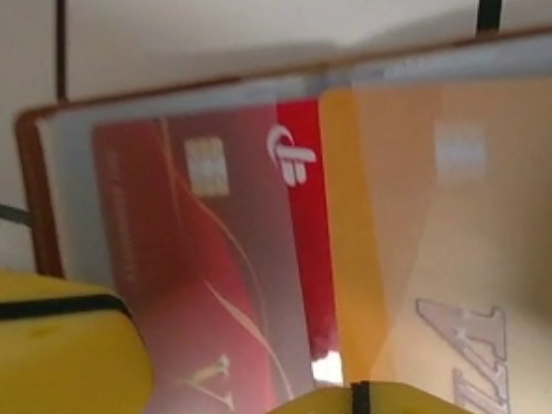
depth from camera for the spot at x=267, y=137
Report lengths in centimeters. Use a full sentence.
Relative to the camera, the spot at x=267, y=137 sits at a depth of 13.1cm.

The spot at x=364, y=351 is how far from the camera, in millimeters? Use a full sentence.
The range from the camera to the spot at x=364, y=351 is 129mm.

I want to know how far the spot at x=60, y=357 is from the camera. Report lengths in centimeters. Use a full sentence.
From the lens, the spot at x=60, y=357 is about 11.6cm away.

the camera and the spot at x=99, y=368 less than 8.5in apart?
Yes

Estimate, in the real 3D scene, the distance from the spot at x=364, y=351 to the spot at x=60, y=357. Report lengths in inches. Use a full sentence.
A straight line from the spot at x=364, y=351 to the spot at x=60, y=357 would be 2.0in long.

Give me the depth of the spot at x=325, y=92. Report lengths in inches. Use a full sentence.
The camera is separated from the spot at x=325, y=92 by 4.9in.

